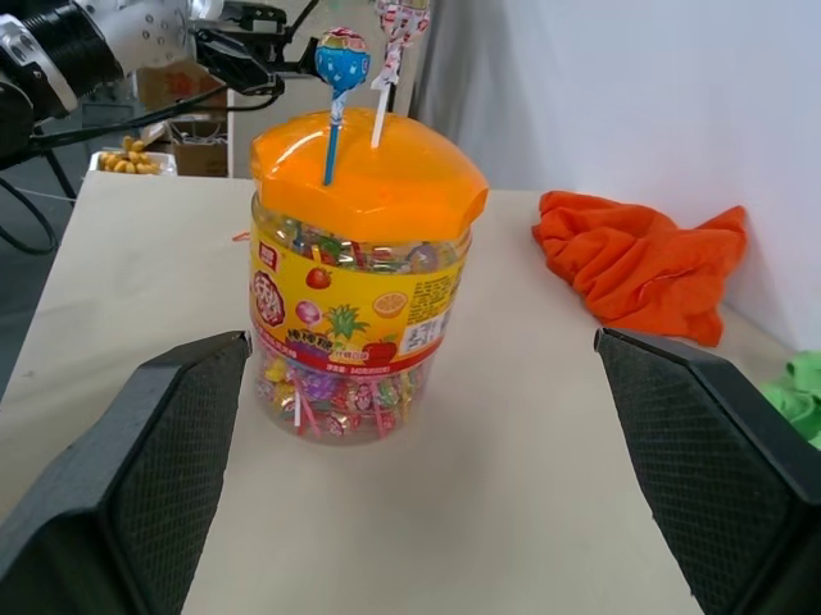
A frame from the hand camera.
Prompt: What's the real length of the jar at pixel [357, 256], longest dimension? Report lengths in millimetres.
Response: about 235 millimeters

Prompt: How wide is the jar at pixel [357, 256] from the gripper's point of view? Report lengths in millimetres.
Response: about 134 millimeters

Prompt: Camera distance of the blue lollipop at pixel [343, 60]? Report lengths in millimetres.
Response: about 230 millimeters

